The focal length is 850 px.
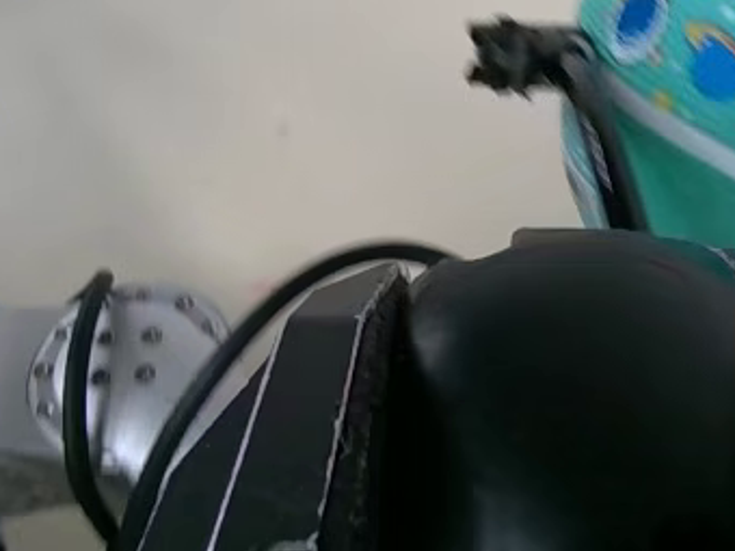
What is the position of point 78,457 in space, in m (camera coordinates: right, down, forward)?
(-0.075, 0.048, 0.236)

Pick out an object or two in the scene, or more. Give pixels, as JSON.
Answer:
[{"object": "needle", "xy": [513, 59]}]

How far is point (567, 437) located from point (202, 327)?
0.645 ft

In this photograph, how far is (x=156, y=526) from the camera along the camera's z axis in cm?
6.3

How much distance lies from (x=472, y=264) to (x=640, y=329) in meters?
0.020

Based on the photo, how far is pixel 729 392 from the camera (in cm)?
7.1

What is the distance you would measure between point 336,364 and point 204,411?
0.562ft

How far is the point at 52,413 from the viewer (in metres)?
0.242

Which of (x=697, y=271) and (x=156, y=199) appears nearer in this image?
(x=697, y=271)

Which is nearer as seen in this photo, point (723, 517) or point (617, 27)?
point (723, 517)

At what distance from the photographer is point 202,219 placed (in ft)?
1.407

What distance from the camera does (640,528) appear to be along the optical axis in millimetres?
65

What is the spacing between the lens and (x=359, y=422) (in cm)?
7.0

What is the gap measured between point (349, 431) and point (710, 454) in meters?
0.030

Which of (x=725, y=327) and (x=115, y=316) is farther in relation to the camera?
(x=115, y=316)

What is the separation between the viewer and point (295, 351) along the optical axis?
7.5cm

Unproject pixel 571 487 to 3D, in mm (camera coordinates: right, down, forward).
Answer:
(16, 17, 67)

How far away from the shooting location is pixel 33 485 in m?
0.245
